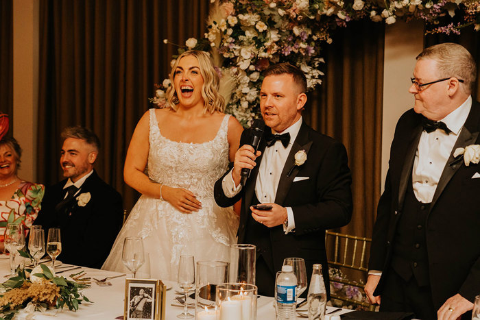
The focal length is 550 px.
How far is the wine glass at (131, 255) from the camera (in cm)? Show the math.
Edges: (133, 237), (133, 278)
Real size ≈ 15.3 cm
Size in the image = 278 - 237 = 41 px
Depth = focal length × real size / size in the image = 550 × 15.3 / 41 = 205.2 cm
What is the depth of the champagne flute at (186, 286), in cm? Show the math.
Edges: (186, 254), (186, 318)
Real size ≈ 22.6 cm
Size in the image = 318 - 254 = 64 px
Depth = focal length × real size / size in the image = 550 × 22.6 / 64 = 194.2 cm
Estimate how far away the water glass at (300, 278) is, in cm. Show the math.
Edges: (286, 257), (301, 294)
Real size ≈ 14.0 cm
Size in the image = √((301 - 286)² + (294 - 257)²) = 40 px
Depth = focal length × real size / size in the image = 550 × 14.0 / 40 = 192.5 cm
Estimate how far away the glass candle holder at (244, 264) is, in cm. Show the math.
Edges: (243, 243), (241, 283)
Real size ≈ 13.7 cm
Size in the image = √((243 - 241)² + (283 - 243)²) = 40 px
Depth = focal length × real size / size in the image = 550 × 13.7 / 40 = 188.4 cm
